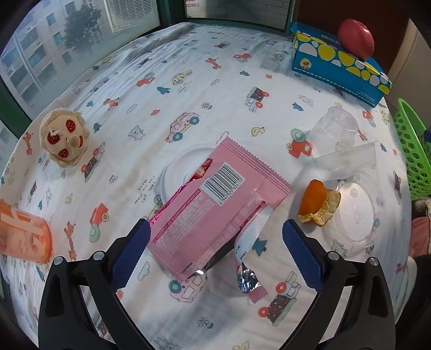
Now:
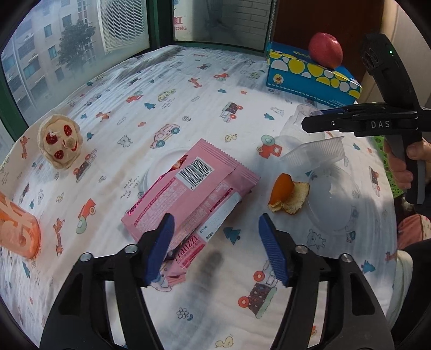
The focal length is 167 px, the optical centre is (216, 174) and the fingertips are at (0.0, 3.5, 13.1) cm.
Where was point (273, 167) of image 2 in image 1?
[304, 169]
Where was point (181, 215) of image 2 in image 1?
[208, 233]
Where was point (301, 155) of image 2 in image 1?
[334, 161]
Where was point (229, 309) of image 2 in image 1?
[249, 318]
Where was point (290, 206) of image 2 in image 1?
[320, 217]
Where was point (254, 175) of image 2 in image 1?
[286, 184]
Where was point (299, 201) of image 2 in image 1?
[329, 211]
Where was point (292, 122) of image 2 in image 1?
[323, 126]
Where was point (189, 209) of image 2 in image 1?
[217, 227]
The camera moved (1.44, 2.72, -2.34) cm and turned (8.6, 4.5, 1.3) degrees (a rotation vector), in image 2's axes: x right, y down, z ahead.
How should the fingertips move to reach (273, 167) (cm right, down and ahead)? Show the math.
In image 1: (304, 169)
Lens distortion: noticeable, but triangulation still works here
With the camera's turn undone = (304, 169) rotated by (-8.6, -4.5, -1.3) degrees = (288, 192)
Shift in y = 192 - 167 = 25 px
Pixels from centre = 192 - 174 = 18 px
Depth = (focal length * move down - pixels from centre * move ahead) / shift = (167 * 2.72 - 18 * (-2.34)) / 25 = (454.24 - (-42.12)) / 25 = 496.36 / 25 = 19.9 cm
Right of the camera ≈ 7.0 cm
Down from the camera ≈ -0.8 cm
From the fingertips = (right, down, depth) - fingertips = (7.0, -0.8, 19.9) - (0.0, 3.5, 13.1) = (7.0, -4.3, 6.8) cm
Between the fingers? no
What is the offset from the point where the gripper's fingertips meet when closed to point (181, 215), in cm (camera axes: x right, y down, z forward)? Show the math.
In image 1: (208, 233)
Lens distortion: small
With the camera's turn undone = (208, 233) rotated by (-8.6, -4.5, -1.3) degrees = (195, 264)
Shift in y = 264 - 215 = 49 px
Pixels from centre = 264 - 174 = 90 px
Depth = (focal length * move down - pixels from centre * move ahead) / shift = (167 * 2.72 - 90 * (-2.34)) / 49 = (454.24 - (-210.6)) / 49 = 664.84 / 49 = 13.6 cm
Right of the camera ≈ -3.0 cm
Down from the camera ≈ 3.5 cm
From the fingertips = (right, down, depth) - fingertips = (-3.0, 3.5, 13.6) - (0.0, 3.5, 13.1) = (-3.0, 0.0, 0.5) cm
Between the fingers? maybe
